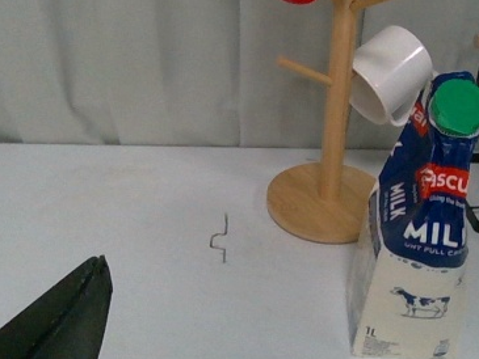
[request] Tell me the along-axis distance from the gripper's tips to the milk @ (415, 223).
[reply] Roughly 6.5in.
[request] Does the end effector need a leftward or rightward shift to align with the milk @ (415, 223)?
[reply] Right.
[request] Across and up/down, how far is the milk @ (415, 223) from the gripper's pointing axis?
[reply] 3.0in to the right / 4.7in down.
